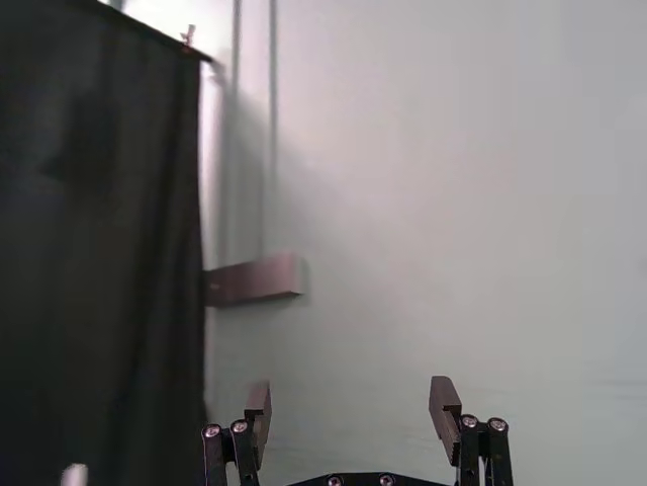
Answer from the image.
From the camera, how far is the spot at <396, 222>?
The spot at <396, 222> has a depth from the camera of 0.755 meters.
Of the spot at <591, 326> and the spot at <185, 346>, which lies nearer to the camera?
Comparing how far the spot at <591, 326> and the spot at <185, 346> are from the camera, the nearer is the spot at <591, 326>.
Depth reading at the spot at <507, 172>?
Along the camera's viewing axis, the spot at <507, 172> is 0.664 meters out.
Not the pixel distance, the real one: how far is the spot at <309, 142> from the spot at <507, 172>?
The direct distance between the spot at <309, 142> and the spot at <507, 172> works out to 0.421 meters.
